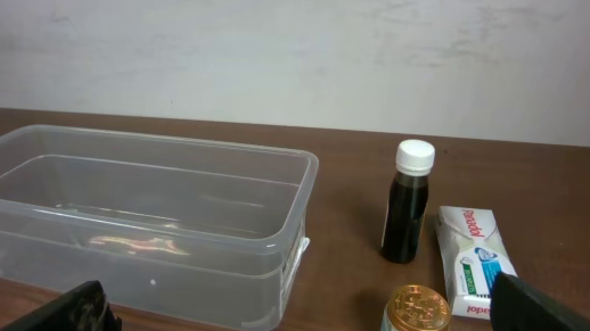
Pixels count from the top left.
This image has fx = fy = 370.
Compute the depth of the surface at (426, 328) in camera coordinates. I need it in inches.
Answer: 8.9 in
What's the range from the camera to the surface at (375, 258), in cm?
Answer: 35.4 cm
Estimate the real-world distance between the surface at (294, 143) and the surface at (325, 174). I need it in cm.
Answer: 11.2 cm
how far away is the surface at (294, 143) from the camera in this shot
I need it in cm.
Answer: 58.9 cm
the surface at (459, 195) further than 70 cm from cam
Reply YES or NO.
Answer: NO
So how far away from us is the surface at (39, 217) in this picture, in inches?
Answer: 10.3 in
